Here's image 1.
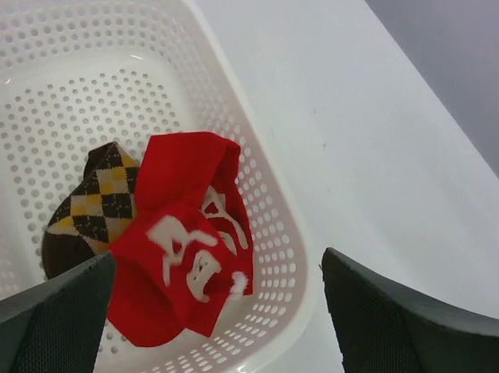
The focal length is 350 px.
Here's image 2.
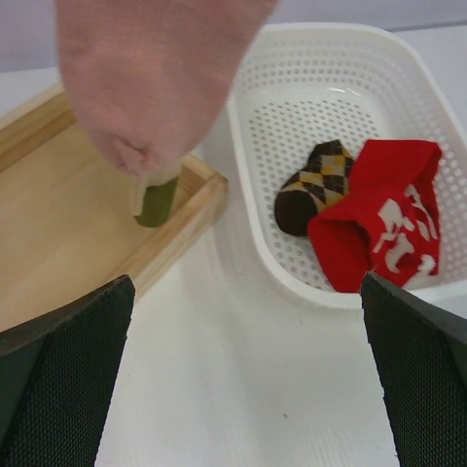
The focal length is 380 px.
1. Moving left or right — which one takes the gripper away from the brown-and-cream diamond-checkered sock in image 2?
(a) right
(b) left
b
